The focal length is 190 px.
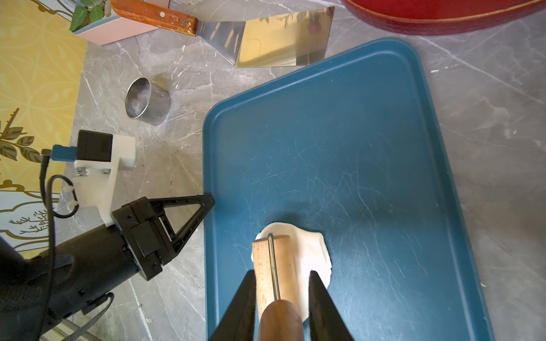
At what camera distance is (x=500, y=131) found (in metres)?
0.16

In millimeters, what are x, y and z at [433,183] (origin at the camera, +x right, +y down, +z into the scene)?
(139, 10, 173)

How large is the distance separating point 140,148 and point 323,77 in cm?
33.9

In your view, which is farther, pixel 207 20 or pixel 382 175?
pixel 207 20

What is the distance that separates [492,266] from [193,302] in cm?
32.2

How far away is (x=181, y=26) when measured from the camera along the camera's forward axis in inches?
10.84

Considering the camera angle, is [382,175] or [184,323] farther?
[184,323]

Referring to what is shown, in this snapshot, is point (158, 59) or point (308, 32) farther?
point (158, 59)

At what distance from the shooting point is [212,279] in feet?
0.82

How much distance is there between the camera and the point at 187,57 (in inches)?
13.31

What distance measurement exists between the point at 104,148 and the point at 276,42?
24.1cm

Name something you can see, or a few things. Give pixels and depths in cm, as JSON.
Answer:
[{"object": "dough", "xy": [314, 250], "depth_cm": 20.0}]

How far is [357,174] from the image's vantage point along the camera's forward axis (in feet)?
0.65

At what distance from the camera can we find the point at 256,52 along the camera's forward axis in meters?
0.28

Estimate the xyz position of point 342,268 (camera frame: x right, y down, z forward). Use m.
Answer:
(0.064, 0.090, 0.191)

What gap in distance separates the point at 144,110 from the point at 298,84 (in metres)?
0.26

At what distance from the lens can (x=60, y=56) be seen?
496 millimetres

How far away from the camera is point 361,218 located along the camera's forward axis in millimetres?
191
